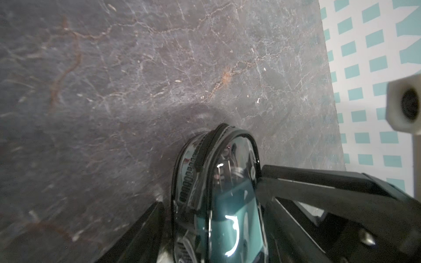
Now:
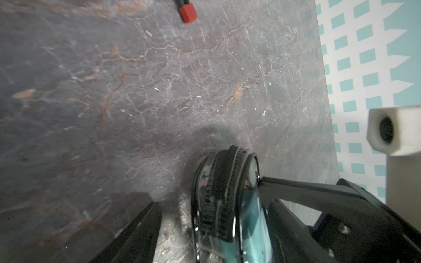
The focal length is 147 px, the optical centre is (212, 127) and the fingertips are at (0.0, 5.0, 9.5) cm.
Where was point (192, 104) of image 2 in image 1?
[170, 89]
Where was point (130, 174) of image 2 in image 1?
[91, 168]
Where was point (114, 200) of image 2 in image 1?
[70, 197]
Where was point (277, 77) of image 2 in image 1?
[273, 62]
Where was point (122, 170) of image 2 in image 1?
[80, 164]
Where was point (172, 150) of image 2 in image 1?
[145, 140]
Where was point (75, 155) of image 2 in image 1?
[16, 146]
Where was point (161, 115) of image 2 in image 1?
[130, 101]
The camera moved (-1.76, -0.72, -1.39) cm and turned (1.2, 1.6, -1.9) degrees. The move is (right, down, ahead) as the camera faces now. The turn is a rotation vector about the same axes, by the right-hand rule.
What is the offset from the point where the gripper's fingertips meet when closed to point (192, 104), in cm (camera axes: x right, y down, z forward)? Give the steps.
In image 1: (170, 89)
Lens distortion: small
Without the rotation = (170, 89) rotated by (-1.2, -1.6, 1.9) degrees = (167, 91)
Shift in x = 167 - 192 = -25 px
Pixels from centre = 167 - 212 = -45 px
Depth = (focal length · move right - pixels from centre · move ahead) / shift = (147 · (-1.76) - (-45) · (-1.39)) / (-25) = (-258.72 - 62.55) / (-25) = -321.27 / (-25) = 12.9 cm
Right of the camera = (x - centre x) · depth / focal length = (192 - 212) · 12.9 / 147 = -1.8 cm
Down from the camera = (y - centre y) · depth / focal length = (104 - 127) · 12.9 / 147 = -2.0 cm
Offset = (right, down, depth) - fingertips = (-1.8, -2.0, 12.9) - (0.0, 5.0, 9.5) = (-1.8, -7.0, 3.4) cm
Between the fingers? no
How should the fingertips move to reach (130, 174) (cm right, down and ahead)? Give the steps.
In image 1: (91, 168)
Lens distortion: small
Without the rotation = (91, 168) rotated by (-1.2, -1.6, 1.9) degrees = (82, 168)
Shift in x = 82 - 130 = -48 px
Pixels from centre = 82 - 212 = -130 px
Depth = (focal length · move right - pixels from centre · move ahead) / shift = (147 · (-1.76) - (-130) · (-1.39)) / (-48) = (-258.72 - 180.7) / (-48) = -439.42 / (-48) = 9.2 cm
Right of the camera ≈ -5.1 cm
Down from the camera ≈ 2.7 cm
Offset = (right, down, depth) - fingertips = (-5.1, 2.7, 9.2) - (0.0, 5.0, 9.5) = (-5.1, -2.3, -0.3) cm
Between the fingers? no
